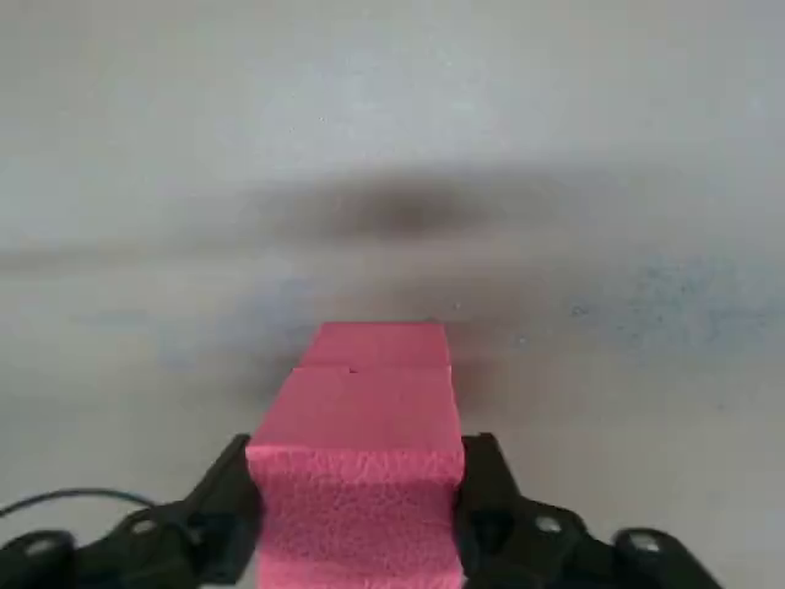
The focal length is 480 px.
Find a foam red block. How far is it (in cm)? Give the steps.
Location: (356, 453)
Endpoints: (248, 459), (463, 459)
Span in the image = 463 - 248 = 215 px
Physical span: about 5.2 cm
Distance = focal length * physical span / span in the image = 480 * 5.2 / 215 = 11.6 cm
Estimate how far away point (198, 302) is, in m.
0.24
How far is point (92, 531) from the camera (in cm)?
28.0
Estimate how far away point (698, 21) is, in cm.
20.6
